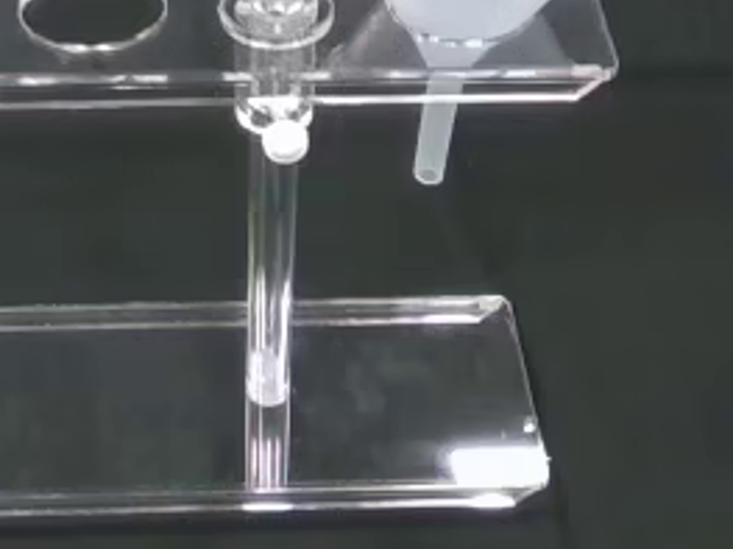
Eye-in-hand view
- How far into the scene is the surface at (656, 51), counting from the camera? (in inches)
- Approximately 32.4 inches.
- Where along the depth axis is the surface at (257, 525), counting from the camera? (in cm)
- Somewhere near 60.7 centimetres.
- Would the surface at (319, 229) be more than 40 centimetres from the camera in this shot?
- yes
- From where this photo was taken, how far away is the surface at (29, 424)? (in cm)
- Roughly 62.8 centimetres.
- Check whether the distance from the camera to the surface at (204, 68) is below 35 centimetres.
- no
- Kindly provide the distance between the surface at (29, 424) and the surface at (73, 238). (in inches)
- Roughly 4.1 inches in a straight line.
